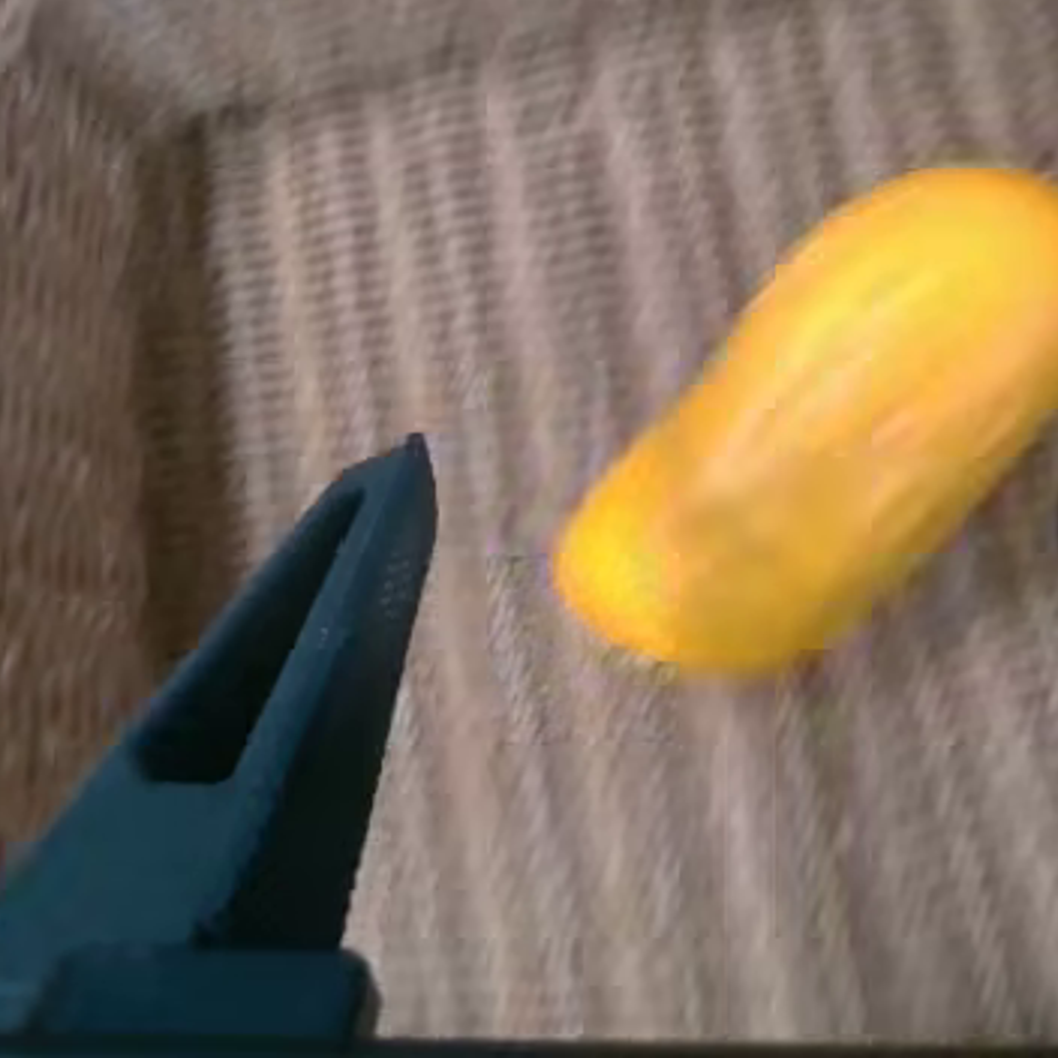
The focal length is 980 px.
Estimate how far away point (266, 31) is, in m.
0.239
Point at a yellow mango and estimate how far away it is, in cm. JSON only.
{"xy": [930, 326], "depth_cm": 16.8}
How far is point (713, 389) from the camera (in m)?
0.180
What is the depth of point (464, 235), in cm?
24.6
